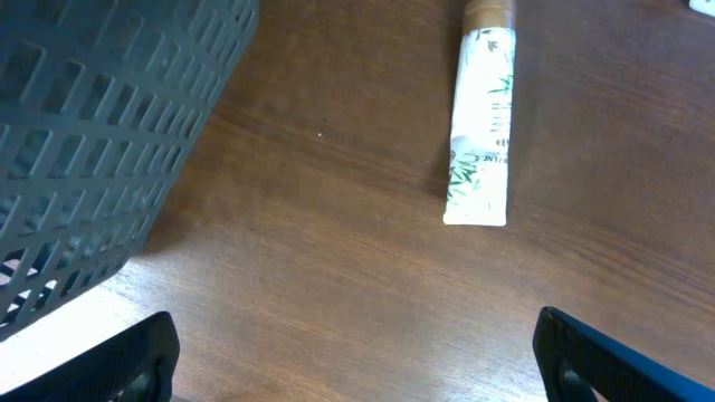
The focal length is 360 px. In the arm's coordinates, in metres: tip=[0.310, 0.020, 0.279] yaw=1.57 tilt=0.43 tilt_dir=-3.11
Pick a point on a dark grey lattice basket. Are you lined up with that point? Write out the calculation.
Dark grey lattice basket: pixel (117, 66)
Going straight down, the gripper lands at: (361, 226)
Gap right in the image ≈ -0.135 m
Gap up in the image ≈ 0.104 m
Image right, in the arm's axes = (cos(yaw), sin(yaw)) = (cos(1.57), sin(1.57)) = (0.001, 1.000)
Image up, in the arm's axes = (-sin(yaw), cos(yaw)) = (-1.000, 0.001)
Move = gap right × image right + gap up × image up = -0.135 × (0.001, 1.000) + 0.104 × (-1.000, 0.001) = (-0.104, -0.135) m
Target = tip + move = (0.310, 0.020) + (-0.104, -0.135) = (0.206, -0.115) m
Length of the move = √((-0.104)² + (-0.135)²) = 0.170 m
Lined up (within 0.02 m)? 0.170 ≥ 0.02, so no
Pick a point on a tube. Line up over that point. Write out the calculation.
Tube: pixel (485, 76)
Going straight down, the gripper lands at: (361, 226)
Gap right in the image ≈ 0.111 m
Gap up in the image ≈ 0.143 m
Image right, in the arm's axes = (cos(yaw), sin(yaw)) = (cos(1.57), sin(1.57)) = (0.001, 1.000)
Image up, in the arm's axes = (-sin(yaw), cos(yaw)) = (-1.000, 0.001)
Move = gap right × image right + gap up × image up = 0.111 × (0.001, 1.000) + 0.143 × (-1.000, 0.001) = (-0.143, 0.111) m
Target = tip + move = (0.310, 0.020) + (-0.143, 0.111) = (0.167, 0.131) m
Length of the move = √((-0.143)² + 0.111²) = 0.181 m
Lined up before the move (within 0.02 m)? 0.181 ≥ 0.02, so no
